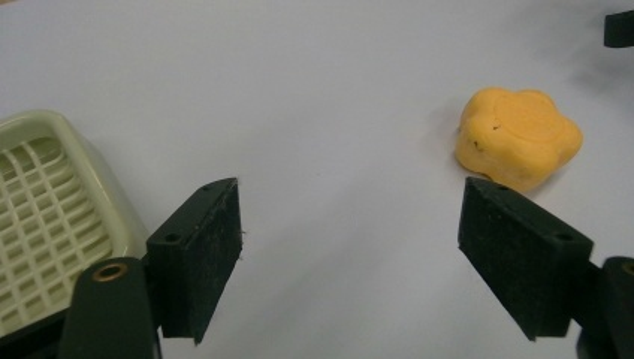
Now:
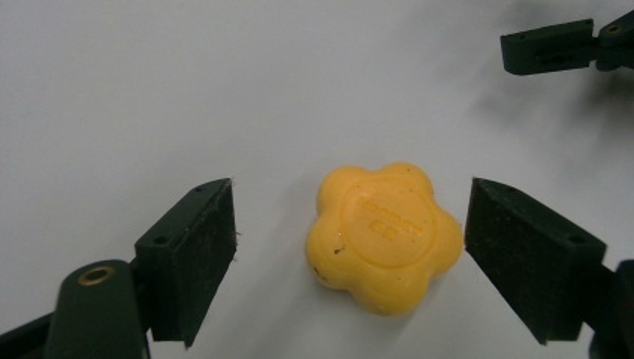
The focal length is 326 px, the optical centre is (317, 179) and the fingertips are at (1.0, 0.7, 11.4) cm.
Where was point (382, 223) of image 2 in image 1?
[525, 117]
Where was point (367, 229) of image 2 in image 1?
[515, 118]
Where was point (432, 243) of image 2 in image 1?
[562, 132]
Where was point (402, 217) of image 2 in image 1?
[539, 116]
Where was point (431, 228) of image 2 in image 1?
[560, 124]
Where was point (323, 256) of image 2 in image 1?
[484, 132]
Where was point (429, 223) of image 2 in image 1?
[559, 121]
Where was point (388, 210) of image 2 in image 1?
[528, 111]
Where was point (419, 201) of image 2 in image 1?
[549, 109]
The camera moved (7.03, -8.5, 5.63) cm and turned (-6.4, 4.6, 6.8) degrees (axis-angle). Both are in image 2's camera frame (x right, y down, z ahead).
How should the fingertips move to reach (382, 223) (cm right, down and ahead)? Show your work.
Same point in image 1: (525, 117)
Lens distortion: small
Corrected for the turn = (525, 117) rotated by (6.4, -4.6, -6.8) degrees = (485, 59)
Disparity in y = 59 - 223 = -164 px
Pixels from centre = 59 - 179 = -120 px
Depth = (focal length * move down - pixels from centre * move ahead) / disparity = (326 * (-8.5) - (-120) * 5.63) / (-164) = (-2771 - (-675.6)) / (-164) = -2095.4 / (-164) = 12.8 cm
Right of the camera = (x - centre x) * depth / focal length = (382 - 317) * 12.8 / 326 = 2.6 cm
Down from the camera = (y - centre y) * depth / focal length = (223 - 179) * 12.8 / 326 = 1.7 cm
From the fingertips = (right, down, depth) - fingertips = (2.6, 1.7, 12.8) - (1.0, 0.7, 11.4) = (1.6, 1.0, 1.4) cm
Between the fingers? maybe
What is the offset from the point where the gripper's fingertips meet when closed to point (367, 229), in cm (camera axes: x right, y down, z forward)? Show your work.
Same point in image 1: (515, 118)
Lens distortion: small
Corrected for the turn = (515, 118) rotated by (6.4, -4.6, -6.8) degrees = (476, 61)
Disparity in y = 61 - 229 = -168 px
Pixels from centre = 61 - 179 = -118 px
Depth = (focal length * move down - pixels from centre * move ahead) / disparity = (326 * (-8.5) - (-118) * 5.63) / (-168) = (-2771 - (-664.34)) / (-168) = -2106.66 / (-168) = 12.5 cm
Right of the camera = (x - centre x) * depth / focal length = (367 - 317) * 12.5 / 326 = 1.9 cm
Down from the camera = (y - centre y) * depth / focal length = (229 - 179) * 12.5 / 326 = 1.9 cm
From the fingertips = (right, down, depth) - fingertips = (1.9, 1.9, 12.5) - (1.0, 0.7, 11.4) = (0.9, 1.2, 1.1) cm
Between the fingers? maybe
